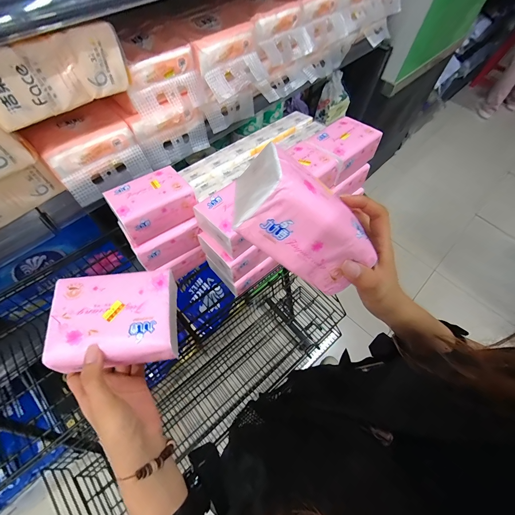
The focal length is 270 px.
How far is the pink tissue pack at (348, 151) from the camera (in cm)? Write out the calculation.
Endpoints: (308, 141), (382, 133)
Real span ≈ 13.7 cm
Span in pixels = √((382 - 308)² + (141 - 133)²) = 74 px
Distance from the camera = focal length · real span / span in pixels = 270 · 13.7 / 74 = 50.0 cm
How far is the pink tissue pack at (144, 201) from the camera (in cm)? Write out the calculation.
Endpoints: (118, 221), (189, 184)
Real span ≈ 12.7 cm
Span in pixels = √((189 - 118)² + (221 - 184)²) = 80 px
Distance from the camera = focal length · real span / span in pixels = 270 · 12.7 / 80 = 42.9 cm
